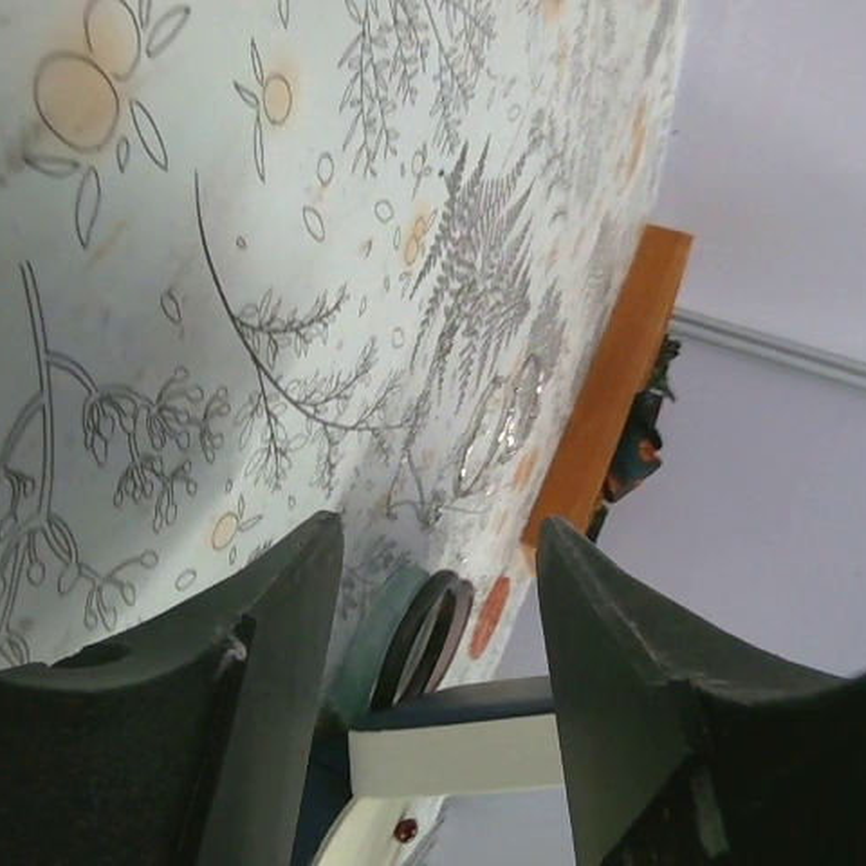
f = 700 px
From the fingertips, the distance to the red bead at pixel (405, 830) comes to 22.7 cm.
